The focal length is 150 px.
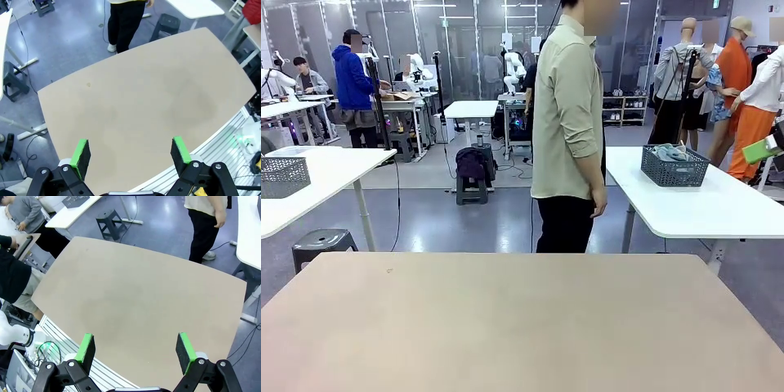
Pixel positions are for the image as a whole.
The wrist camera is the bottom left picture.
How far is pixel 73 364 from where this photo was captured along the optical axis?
0.302 feet

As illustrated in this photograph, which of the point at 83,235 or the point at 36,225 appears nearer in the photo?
the point at 36,225

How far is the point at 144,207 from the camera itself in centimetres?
245.7

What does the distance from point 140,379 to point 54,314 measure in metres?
0.585

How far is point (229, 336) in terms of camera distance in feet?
1.548

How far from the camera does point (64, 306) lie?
0.775 m

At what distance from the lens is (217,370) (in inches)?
3.29

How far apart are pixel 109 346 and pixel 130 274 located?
35.8cm

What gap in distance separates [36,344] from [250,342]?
6.029 ft

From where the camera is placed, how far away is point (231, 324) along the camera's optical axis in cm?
48.8

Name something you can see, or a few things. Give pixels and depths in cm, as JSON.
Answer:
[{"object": "tabletop", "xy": [134, 298], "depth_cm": 66.6}]

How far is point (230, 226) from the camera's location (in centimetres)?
172.2

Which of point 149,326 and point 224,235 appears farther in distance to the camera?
point 224,235

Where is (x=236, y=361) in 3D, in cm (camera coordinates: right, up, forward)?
(100.0, -61.7, 106.5)

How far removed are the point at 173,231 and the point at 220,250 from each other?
2.461 feet

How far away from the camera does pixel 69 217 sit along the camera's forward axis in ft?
4.269

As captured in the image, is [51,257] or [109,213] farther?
[51,257]

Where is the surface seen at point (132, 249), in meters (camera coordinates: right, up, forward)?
(0.005, 0.265, 0.801)
